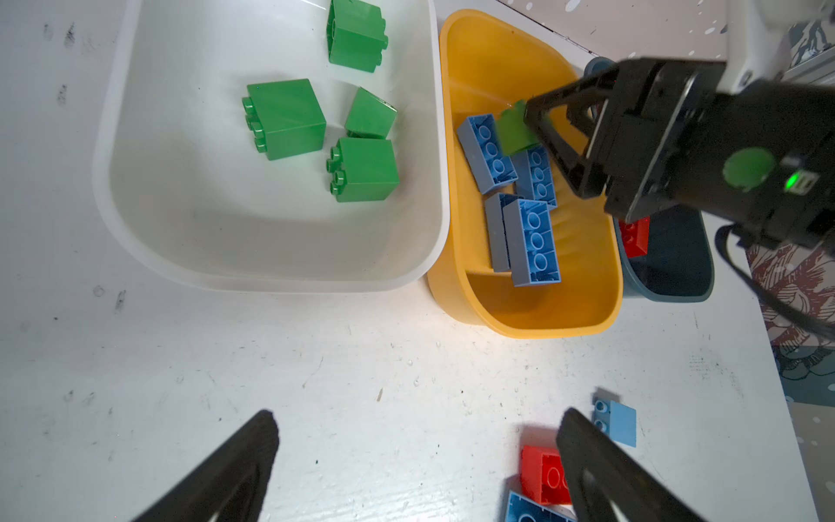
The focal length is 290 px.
[request] If a tool sweeps the green lego near (285,118) rightward in the camera image, does the green lego near (285,118) get closer to the blue brick near (491,167)?
[reply] yes
[request] Would a person facing the camera see the blue brick near (491,167) to the left of the green lego near (285,118)?
[reply] yes
